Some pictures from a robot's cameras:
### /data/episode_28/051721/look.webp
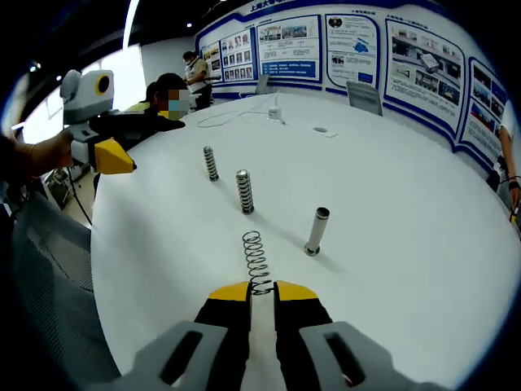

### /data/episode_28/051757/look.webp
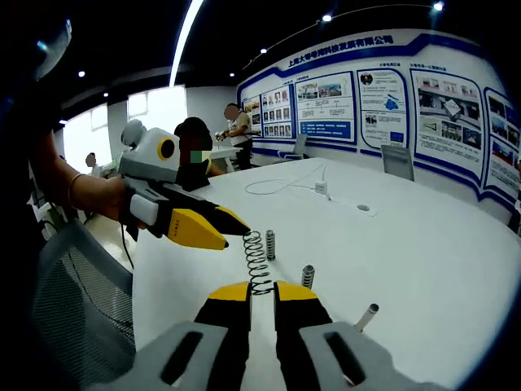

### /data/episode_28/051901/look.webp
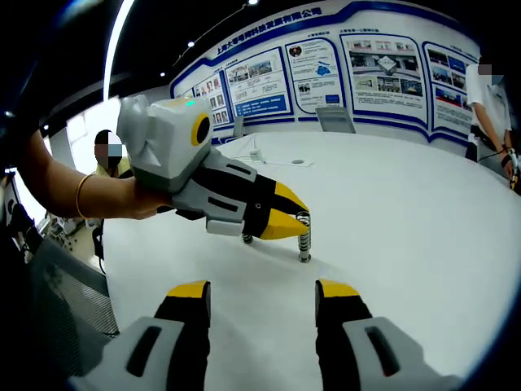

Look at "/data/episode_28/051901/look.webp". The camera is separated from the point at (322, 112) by 126.8 centimetres.
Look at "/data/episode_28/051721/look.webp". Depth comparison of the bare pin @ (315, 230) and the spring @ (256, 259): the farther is the spring.
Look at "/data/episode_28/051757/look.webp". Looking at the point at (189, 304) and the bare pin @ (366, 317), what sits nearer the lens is the bare pin @ (366, 317).
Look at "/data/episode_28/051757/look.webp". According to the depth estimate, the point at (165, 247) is 33.7 centimetres from the camera.
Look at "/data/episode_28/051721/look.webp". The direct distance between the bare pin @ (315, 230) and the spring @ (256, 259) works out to 6.7 centimetres.
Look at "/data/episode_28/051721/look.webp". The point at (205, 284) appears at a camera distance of 15.0 centimetres.
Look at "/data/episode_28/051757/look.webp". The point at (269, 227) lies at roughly 40.5 centimetres from the camera.
